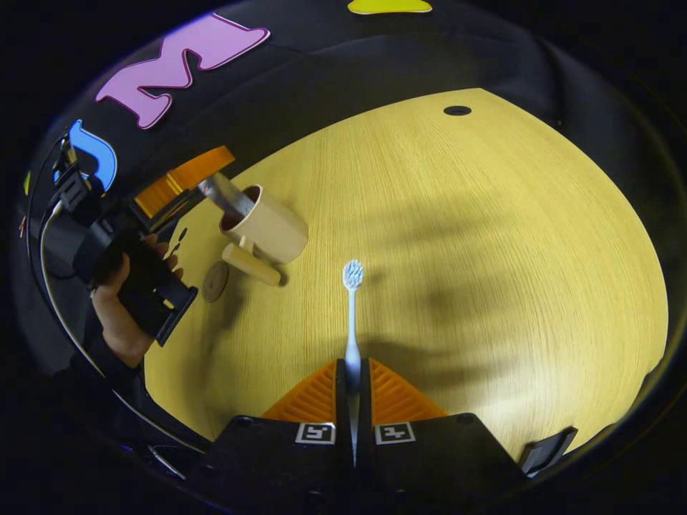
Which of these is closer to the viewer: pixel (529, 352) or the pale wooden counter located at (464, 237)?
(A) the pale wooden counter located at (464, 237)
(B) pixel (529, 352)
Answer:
B
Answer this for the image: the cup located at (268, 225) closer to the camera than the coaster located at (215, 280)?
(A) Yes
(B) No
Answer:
A
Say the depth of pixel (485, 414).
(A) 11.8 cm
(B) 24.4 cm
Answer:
A
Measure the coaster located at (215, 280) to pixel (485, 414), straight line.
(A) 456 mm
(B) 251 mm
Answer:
A
